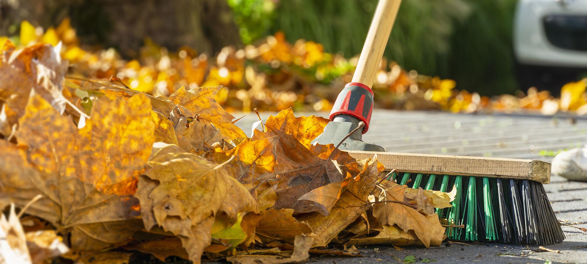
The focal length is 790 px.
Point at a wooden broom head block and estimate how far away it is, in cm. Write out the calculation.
Pixel: (462, 165)
Edge pixels: (350, 152), (549, 172)
Span in the image = √((549 − 350)² + (172 − 152)²) = 200 px
Physical span ≈ 28.4 cm
Distance from the camera = focal length × physical span ÷ span in the image = 790 × 28.4 ÷ 200 = 112.2 cm
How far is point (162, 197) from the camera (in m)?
0.843
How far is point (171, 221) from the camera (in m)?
0.838
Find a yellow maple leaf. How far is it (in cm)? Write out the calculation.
Pixel: (208, 109)
Edge pixels: (179, 88), (244, 136)
Span in the image = √((244 − 179)² + (136 − 88)²) = 81 px
Physical span ≈ 11.2 cm
Distance from the camera = focal length × physical span ÷ span in the image = 790 × 11.2 ÷ 81 = 109.2 cm
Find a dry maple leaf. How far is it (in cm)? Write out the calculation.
Pixel: (300, 171)
Edge pixels: (268, 127), (327, 213)
Span in the image = √((327 − 268)² + (213 − 127)²) = 104 px
Physical span ≈ 13.5 cm
Distance from the camera = focal length × physical span ÷ span in the image = 790 × 13.5 ÷ 104 = 102.5 cm
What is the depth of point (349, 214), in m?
0.983
